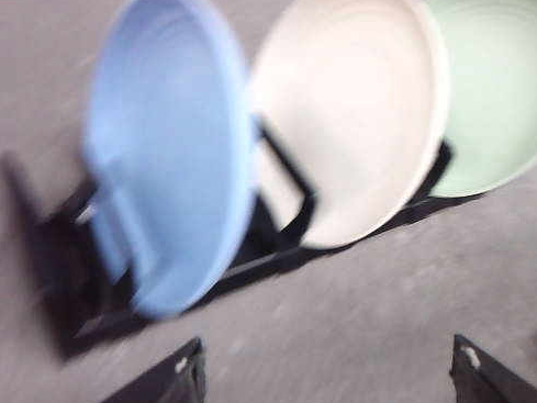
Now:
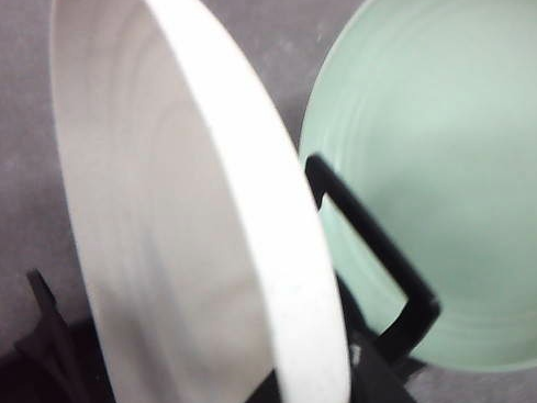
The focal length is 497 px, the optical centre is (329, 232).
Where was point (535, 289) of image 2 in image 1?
[499, 155]
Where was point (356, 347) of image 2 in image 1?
on the gripper
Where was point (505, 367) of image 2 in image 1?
[484, 189]
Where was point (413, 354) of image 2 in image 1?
[432, 193]
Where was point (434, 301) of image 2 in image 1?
[449, 150]
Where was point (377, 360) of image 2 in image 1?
on the gripper
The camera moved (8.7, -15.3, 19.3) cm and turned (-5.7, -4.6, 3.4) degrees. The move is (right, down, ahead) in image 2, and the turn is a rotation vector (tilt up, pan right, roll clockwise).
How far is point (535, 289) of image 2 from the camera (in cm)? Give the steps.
Same point in image 1: (499, 155)
Lens distortion: small
Corrected for the turn = (499, 155) rotated by (5.7, 4.6, -3.4) degrees = (543, 88)
Shift in y = 88 - 289 = -201 px
Pixels from centre = 88 - 232 = -144 px
Depth = (focal length × move down - pixels from centre × move ahead) / shift = (497 × (-15.3) - (-144) × 19.3) / (-201) = (-7604.1 - (-2779.2)) / (-201) = -4824.9 / (-201) = 24.0 cm
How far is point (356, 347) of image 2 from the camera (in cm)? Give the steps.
Same point in image 1: it moves with the camera, so can't triangulate
Estimated depth ≈ 11.6 cm
